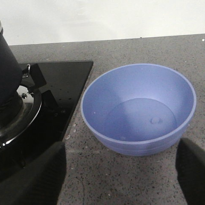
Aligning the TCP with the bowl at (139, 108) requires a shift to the right.
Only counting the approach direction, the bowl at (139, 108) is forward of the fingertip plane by 21.3 centimetres.
